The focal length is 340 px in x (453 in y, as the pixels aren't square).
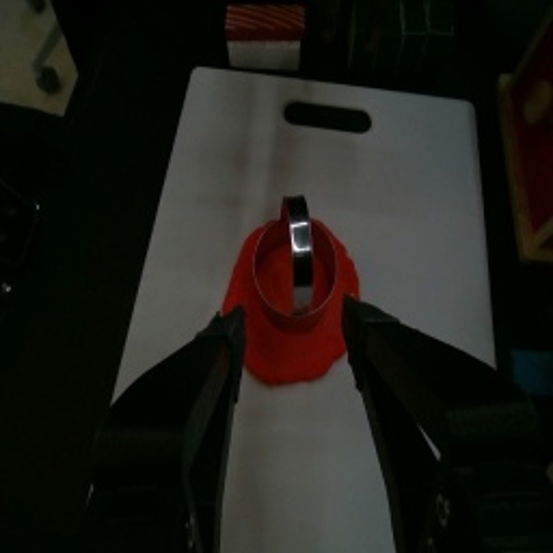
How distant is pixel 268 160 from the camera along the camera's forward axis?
1.007 feet

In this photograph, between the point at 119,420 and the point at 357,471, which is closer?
the point at 119,420

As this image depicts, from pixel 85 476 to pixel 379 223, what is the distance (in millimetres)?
258

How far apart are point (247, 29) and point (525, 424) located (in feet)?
1.051

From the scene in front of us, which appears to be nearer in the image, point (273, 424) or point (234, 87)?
point (273, 424)

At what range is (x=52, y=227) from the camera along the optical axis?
28.3cm

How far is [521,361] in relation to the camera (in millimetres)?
249

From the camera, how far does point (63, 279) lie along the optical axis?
26.7cm

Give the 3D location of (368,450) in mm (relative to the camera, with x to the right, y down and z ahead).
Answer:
(60, 89, 227)

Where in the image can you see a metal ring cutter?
(297,245)

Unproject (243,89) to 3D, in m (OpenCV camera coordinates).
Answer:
(-0.035, -0.137, 0.335)

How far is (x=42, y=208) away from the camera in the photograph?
28.9cm

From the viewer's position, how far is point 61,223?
0.931 ft

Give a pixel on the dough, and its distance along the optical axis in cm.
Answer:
(290, 357), 24.3 cm

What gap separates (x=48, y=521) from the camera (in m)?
0.211

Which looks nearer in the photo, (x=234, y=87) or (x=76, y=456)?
(x=76, y=456)

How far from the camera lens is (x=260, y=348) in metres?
0.245

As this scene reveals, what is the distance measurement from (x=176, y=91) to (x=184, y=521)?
0.327m

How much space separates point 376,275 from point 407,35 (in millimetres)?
169
